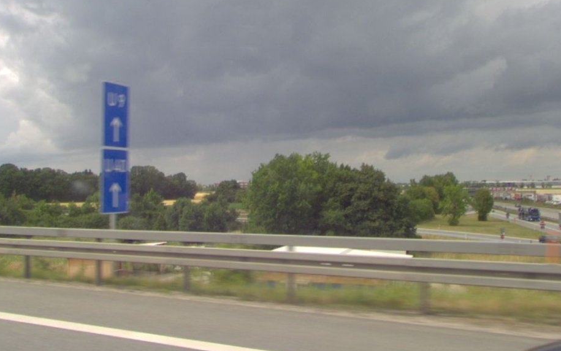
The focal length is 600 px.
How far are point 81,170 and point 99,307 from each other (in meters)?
4.32

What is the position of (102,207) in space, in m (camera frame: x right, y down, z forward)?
(-3.52, 0.59, 11.55)

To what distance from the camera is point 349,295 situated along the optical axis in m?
9.71

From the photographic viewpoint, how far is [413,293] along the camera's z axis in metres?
9.57

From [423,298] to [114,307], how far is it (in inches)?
167

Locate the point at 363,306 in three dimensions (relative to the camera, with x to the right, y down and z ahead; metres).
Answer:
(1.20, 1.85, 8.96)

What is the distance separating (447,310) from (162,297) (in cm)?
419

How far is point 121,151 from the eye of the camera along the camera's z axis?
12.0m

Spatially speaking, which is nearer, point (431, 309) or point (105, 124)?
point (431, 309)

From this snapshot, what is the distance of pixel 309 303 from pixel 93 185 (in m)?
5.12

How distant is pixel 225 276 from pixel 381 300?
181 inches

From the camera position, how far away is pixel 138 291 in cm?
1017

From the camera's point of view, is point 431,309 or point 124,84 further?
point 124,84

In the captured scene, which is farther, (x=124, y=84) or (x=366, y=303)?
(x=124, y=84)

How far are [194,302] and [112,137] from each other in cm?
460

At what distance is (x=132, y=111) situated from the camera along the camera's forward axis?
39.7 ft

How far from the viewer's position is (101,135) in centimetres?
1131

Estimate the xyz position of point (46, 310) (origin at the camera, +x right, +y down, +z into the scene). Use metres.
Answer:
(-3.14, 1.73, 7.77)

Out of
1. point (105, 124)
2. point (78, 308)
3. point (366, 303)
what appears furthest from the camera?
point (105, 124)

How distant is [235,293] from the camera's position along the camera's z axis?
34.0ft

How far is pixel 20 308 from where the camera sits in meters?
7.87

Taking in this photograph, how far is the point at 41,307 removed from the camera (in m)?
8.04

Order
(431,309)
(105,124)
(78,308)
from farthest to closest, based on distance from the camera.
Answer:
(105,124), (431,309), (78,308)
